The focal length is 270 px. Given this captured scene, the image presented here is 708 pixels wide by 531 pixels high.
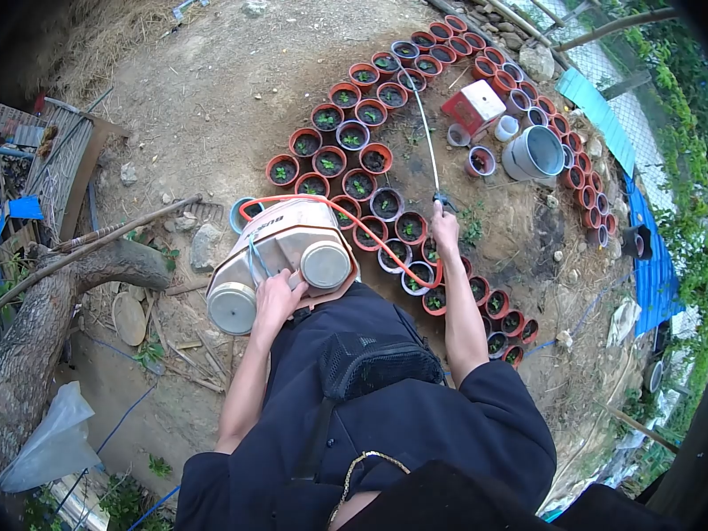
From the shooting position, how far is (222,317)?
585 millimetres

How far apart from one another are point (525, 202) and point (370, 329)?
1528 mm

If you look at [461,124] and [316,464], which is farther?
[461,124]

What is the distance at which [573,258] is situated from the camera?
151.0cm

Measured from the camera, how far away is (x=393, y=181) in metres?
1.436

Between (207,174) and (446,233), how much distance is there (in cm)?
140.9

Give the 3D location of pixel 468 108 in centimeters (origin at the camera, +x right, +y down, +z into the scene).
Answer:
(64.5, -88.4, 124.5)

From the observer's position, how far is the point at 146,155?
133.5 cm

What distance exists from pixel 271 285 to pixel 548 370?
86.51 inches

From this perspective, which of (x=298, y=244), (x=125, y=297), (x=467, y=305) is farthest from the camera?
(x=125, y=297)

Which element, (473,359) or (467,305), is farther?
(467,305)

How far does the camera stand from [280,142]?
1.398m

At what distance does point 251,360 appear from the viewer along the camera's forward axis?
439mm

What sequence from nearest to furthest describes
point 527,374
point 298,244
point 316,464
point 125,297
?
point 316,464, point 298,244, point 125,297, point 527,374

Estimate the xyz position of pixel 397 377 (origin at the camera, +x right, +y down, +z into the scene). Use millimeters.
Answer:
(61, 154, 354)

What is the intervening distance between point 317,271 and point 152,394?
5.373ft

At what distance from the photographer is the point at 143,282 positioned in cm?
117.8

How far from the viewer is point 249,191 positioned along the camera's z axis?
141.4cm

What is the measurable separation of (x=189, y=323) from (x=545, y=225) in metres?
2.321

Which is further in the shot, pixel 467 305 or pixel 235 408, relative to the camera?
pixel 467 305

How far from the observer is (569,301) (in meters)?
1.571

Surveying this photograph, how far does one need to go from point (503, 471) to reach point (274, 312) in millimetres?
435

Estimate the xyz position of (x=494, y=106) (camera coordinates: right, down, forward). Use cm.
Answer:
(75.0, -85.4, 113.5)
